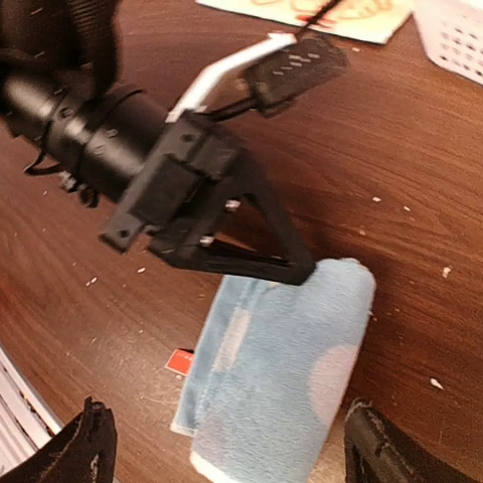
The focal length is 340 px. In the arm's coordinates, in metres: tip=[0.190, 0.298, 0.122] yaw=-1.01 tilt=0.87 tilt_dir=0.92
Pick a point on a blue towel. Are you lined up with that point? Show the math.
Blue towel: pixel (265, 386)
Where the gripper would land, going straight down: (281, 401)
Error right in the picture ≈ -0.009 m
Error up in the picture ≈ 0.007 m
Picture right, in the arm's axes = (cos(yaw), sin(yaw)) = (cos(-1.01), sin(-1.01)) = (0.532, -0.847)
Picture up, in the arm's axes = (-sin(yaw), cos(yaw)) = (0.847, 0.532)
Move = error right × picture right + error up × picture up = -0.009 × (0.532, -0.847) + 0.007 × (0.847, 0.532) = (0.001, 0.011) m
Target = tip + move = (0.190, 0.298) + (0.001, 0.011) = (0.191, 0.309) m
Distance to move = √(0.001² + 0.011²) = 0.011 m
Lined up (within 0.02 m)? 0.011 < 0.02, so yes
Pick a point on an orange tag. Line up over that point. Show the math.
Orange tag: pixel (180, 362)
Where the gripper would land, going straight down: (281, 401)
Error right in the picture ≈ -0.082 m
Error up in the picture ≈ 0.022 m
Picture right, in the arm's axes = (cos(yaw), sin(yaw)) = (cos(-1.01), sin(-1.01)) = (0.532, -0.847)
Picture up, in the arm's axes = (-sin(yaw), cos(yaw)) = (0.847, 0.532)
Move = error right × picture right + error up × picture up = -0.082 × (0.532, -0.847) + 0.022 × (0.847, 0.532) = (-0.025, 0.081) m
Target = tip + move = (0.190, 0.298) + (-0.025, 0.081) = (0.165, 0.379) m
Distance to move = √((-0.025)² + 0.081²) = 0.085 m
Lined up to begin with (within 0.02 m)? 0.085 ≥ 0.02, so no
